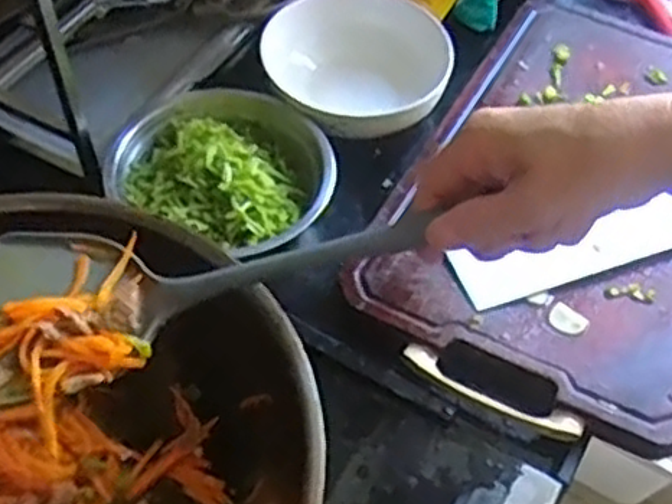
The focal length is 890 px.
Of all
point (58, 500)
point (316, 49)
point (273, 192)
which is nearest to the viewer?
point (58, 500)

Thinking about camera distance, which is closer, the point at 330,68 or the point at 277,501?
the point at 277,501

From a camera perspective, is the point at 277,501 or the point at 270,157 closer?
the point at 277,501

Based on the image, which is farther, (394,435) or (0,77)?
(0,77)

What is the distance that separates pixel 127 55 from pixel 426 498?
0.463 m

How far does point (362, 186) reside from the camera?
709mm

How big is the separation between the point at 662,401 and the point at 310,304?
245mm

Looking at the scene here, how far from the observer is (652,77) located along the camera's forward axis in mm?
768

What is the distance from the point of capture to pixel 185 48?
2.645ft

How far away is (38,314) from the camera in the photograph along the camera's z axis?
443mm

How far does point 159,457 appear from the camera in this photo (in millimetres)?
509

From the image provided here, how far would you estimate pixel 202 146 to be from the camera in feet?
2.165

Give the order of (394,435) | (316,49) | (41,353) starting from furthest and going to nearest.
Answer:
(316,49) → (394,435) → (41,353)

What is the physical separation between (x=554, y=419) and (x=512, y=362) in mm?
48

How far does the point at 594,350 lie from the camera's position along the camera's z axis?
23.70 inches

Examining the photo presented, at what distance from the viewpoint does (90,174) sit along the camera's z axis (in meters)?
0.698

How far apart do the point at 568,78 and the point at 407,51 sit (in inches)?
5.54

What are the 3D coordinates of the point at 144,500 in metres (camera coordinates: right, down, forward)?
(-0.106, 0.138, 0.494)

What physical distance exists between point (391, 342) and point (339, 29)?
292mm

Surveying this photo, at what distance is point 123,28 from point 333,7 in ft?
0.627

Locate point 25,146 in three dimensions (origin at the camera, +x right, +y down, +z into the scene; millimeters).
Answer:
(-243, -82, 715)

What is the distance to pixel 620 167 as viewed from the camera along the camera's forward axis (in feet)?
1.272

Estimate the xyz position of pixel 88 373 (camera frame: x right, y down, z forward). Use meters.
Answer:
(-0.118, 0.058, 0.429)
